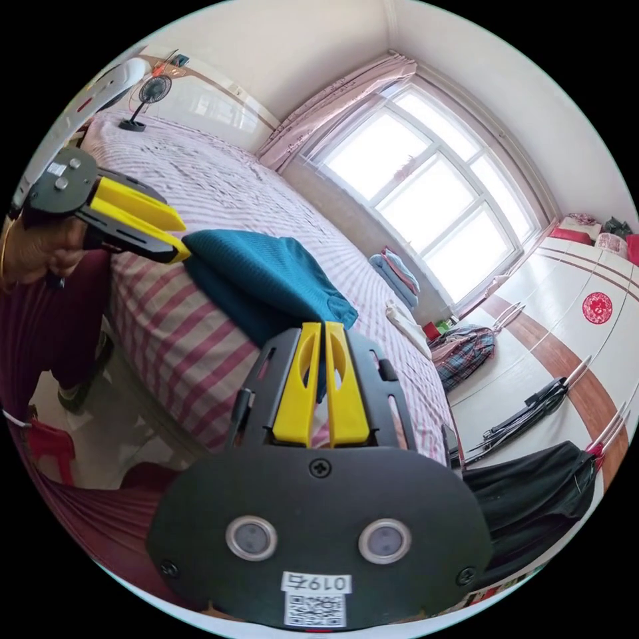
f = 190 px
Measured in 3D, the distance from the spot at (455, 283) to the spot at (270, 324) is 306 centimetres.
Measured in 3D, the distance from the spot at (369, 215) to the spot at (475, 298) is 198 centimetres.
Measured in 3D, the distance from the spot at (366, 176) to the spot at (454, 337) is 242 centimetres.
